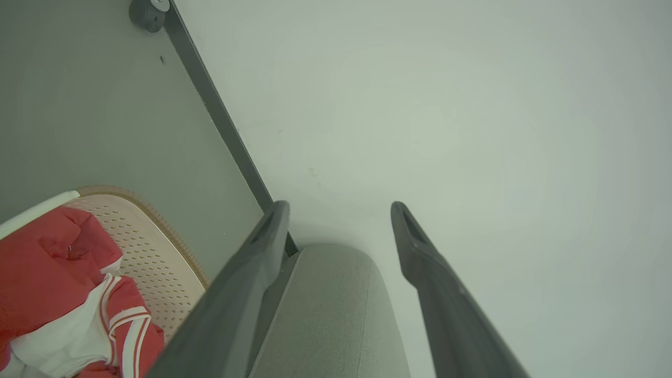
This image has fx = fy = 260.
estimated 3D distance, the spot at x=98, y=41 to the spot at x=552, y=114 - 82.3cm
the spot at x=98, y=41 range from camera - 41.2cm
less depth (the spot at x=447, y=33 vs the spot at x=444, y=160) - The spot at x=447, y=33
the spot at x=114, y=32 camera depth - 44.0cm
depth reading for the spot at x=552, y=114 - 46.2cm
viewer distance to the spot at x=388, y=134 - 56.2cm
